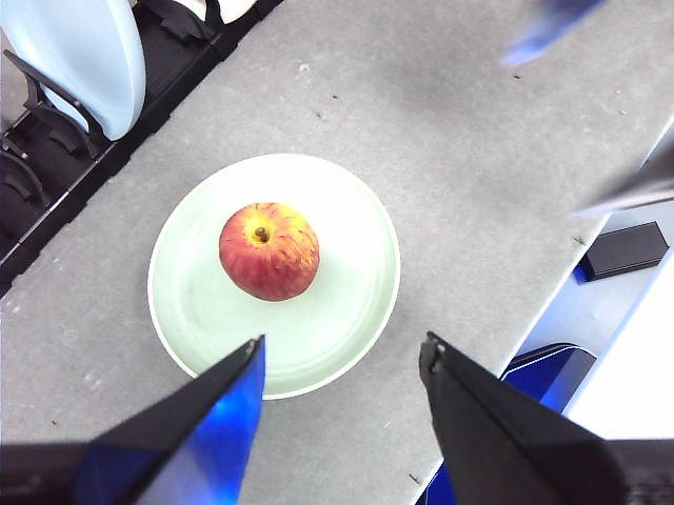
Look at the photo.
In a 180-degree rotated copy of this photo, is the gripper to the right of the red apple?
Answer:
no
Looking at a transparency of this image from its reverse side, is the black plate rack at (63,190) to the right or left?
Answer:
right
